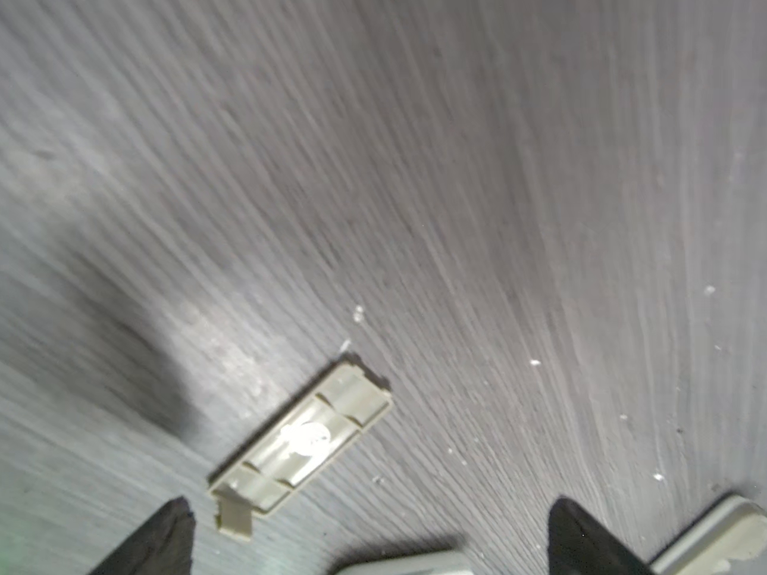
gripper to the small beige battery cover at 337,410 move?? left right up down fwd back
Left by 7 millimeters; up by 8 millimeters; forward by 29 millimeters
